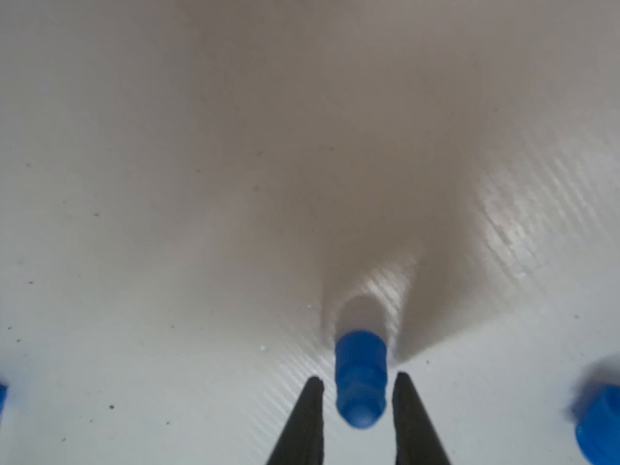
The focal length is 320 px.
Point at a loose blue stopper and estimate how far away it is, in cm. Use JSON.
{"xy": [360, 366], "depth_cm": 9.1}
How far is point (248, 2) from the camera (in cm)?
7.4
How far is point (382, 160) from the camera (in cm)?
8.4
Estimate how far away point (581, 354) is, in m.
0.097
